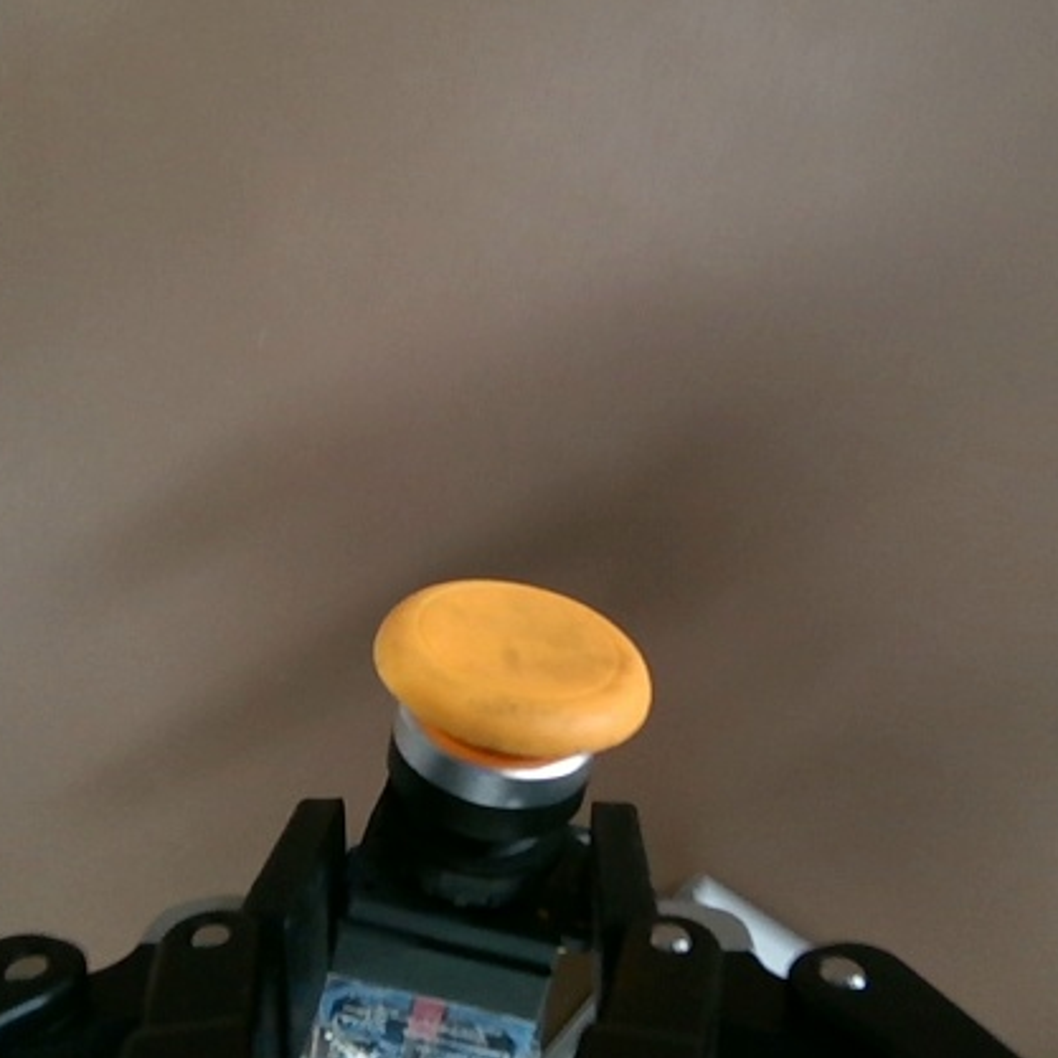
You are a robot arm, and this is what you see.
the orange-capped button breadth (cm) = 3.8
